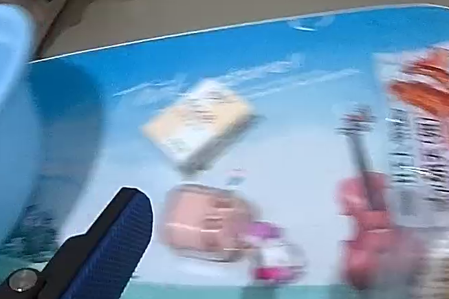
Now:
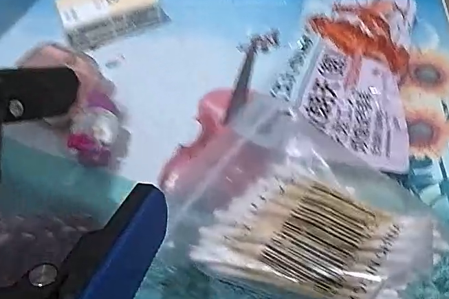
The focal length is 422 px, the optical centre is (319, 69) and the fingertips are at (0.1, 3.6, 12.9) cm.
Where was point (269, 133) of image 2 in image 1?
[413, 212]
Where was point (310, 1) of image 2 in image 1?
[378, 66]
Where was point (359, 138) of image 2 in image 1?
out of view
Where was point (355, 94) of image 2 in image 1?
out of view
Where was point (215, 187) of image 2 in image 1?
[398, 270]
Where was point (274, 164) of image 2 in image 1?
[434, 239]
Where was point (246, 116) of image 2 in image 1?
[387, 201]
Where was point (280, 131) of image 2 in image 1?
[420, 208]
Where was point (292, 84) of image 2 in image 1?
[408, 160]
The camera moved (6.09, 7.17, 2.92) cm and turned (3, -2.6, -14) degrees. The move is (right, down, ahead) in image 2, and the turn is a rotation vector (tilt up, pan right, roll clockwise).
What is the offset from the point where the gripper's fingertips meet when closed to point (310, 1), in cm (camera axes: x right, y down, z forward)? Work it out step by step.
Match in image 1: (378, 66)
Lens distortion: small
Corrected for the turn = (378, 66) rotated by (-3, 2.6, 14) degrees = (394, 105)
Parallax in y = 105 - 1 = 104 px
Pixels from centre = 105 - 69 = 36 px
Depth = (focal length × move down - pixels from centre × move ahead) / parallax = (422 × 7.17 - 36 × 2.92) / 104 = (3025.74 - 105.12) / 104 = 2920.62 / 104 = 28.1 cm
Right of the camera = (x - centre x) × depth / focal length = (310 - 319) × 28.1 / 422 = -0.6 cm
Down from the camera = (y - centre y) × depth / focal length = (1 - 69) × 28.1 / 422 = -4.5 cm
From the fingertips = (right, down, depth) - fingertips = (-0.6, -4.5, 28.1) - (0.1, 3.6, 12.9) = (-0.7, -8.1, 15.2) cm
Between the fingers? no
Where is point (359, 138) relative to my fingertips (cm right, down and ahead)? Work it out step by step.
Match in image 1: out of view, so can't triangulate
Depth ≈ 17.7 cm
Right of the camera = (x - centre x) × depth / focal length = (359 - 319) × 17.7 / 422 = 1.7 cm
Down from the camera = (y - centre y) × depth / focal length = (138 - 69) × 17.7 / 422 = 2.9 cm
From the fingertips = (right, down, depth) - fingertips = (1.7, 2.9, 17.7) - (0.1, 3.6, 12.9) = (1.6, -0.7, 4.8) cm
Between the fingers? no
